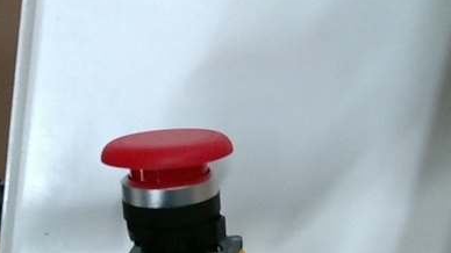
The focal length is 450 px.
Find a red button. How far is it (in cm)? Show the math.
Location: (164, 159)
Edge pixels: (105, 163), (229, 153)
Apparent span = √((229 - 105)² + (163 - 153)²) = 124 px
Physical span ≈ 3.8 cm
Depth = focal length · physical span / apparent span = 450 · 3.8 / 124 = 13.8 cm
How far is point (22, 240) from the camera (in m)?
0.20
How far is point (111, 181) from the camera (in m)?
0.21
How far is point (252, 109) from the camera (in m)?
0.22
